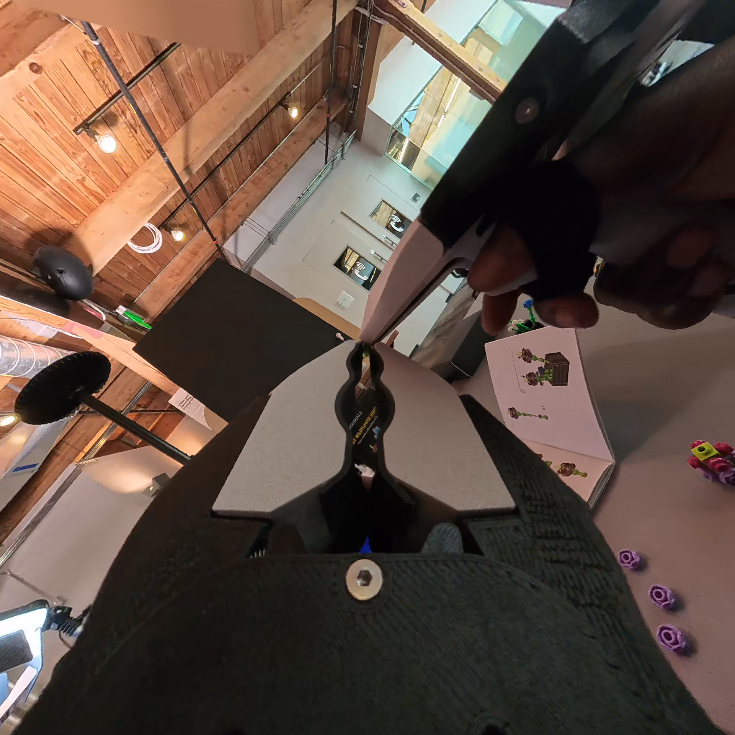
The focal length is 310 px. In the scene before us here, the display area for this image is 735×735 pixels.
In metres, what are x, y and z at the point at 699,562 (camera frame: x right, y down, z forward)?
(0.152, 0.089, 0.141)

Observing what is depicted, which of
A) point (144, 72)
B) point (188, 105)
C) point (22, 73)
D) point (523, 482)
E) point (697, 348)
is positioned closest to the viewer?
point (523, 482)

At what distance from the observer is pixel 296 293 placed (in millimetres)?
4967

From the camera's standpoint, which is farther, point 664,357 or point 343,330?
point 343,330

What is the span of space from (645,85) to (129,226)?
3.74 meters

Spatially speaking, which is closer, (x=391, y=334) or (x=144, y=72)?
(x=391, y=334)

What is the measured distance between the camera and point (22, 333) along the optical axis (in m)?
2.53

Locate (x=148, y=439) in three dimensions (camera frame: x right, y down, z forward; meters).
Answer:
(-1.044, 0.342, 1.469)

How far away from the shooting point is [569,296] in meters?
0.12

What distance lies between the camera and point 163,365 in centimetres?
64.7

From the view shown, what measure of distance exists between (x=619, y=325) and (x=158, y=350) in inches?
30.59

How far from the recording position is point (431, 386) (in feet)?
0.32

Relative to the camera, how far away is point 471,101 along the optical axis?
4.60 metres

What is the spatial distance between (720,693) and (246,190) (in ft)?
17.48

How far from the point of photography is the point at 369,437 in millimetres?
506

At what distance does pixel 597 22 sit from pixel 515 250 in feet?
0.16

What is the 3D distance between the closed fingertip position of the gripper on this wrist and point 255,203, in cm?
513.9

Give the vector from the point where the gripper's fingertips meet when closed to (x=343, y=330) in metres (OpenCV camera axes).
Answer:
(-0.050, -0.070, 0.516)

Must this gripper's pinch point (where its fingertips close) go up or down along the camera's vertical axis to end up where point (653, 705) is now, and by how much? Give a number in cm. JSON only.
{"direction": "down", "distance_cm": 5.2}

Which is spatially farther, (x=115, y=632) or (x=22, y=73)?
(x=22, y=73)

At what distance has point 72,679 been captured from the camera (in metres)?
0.04

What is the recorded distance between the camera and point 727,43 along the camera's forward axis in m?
0.07

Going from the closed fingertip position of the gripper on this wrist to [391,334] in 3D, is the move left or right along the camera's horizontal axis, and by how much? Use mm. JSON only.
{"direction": "right", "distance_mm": 156}

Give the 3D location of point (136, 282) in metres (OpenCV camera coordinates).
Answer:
(-2.800, -1.028, 3.738)

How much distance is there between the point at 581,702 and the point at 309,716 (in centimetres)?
3.3

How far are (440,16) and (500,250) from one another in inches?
271.76

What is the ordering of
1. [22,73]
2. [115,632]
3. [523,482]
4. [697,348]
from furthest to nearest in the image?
1. [22,73]
2. [697,348]
3. [523,482]
4. [115,632]
